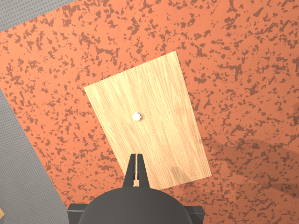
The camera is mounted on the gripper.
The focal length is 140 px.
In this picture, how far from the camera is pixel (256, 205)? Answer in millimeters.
422 mm.
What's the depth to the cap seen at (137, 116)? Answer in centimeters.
32 cm.
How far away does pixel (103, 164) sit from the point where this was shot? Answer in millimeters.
367 mm.
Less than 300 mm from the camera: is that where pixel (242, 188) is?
No.
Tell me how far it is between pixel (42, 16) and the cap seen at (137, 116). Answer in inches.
12 in.
